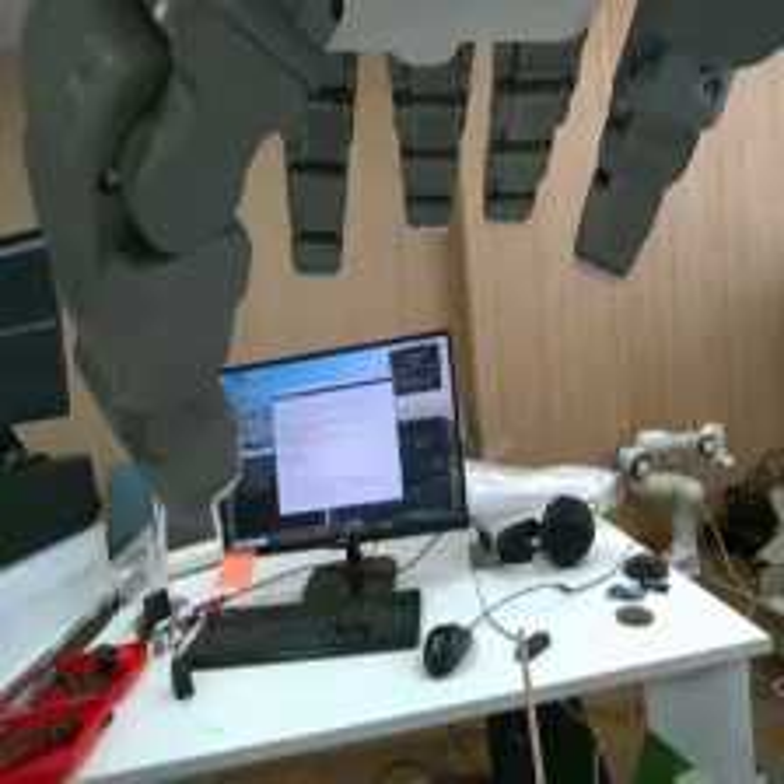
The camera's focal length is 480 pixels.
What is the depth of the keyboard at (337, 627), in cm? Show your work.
Physical span ≈ 41.9 cm
Opposite edges: (192, 642), (419, 619)
Span in the image = √((419 − 192)² + (642 − 619)²) = 228 px
Depth = focal length × physical span ÷ span in the image = 480 × 41.9 ÷ 228 = 88.2 cm
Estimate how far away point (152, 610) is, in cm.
97.7
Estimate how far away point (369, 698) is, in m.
0.703
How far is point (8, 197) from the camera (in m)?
2.498
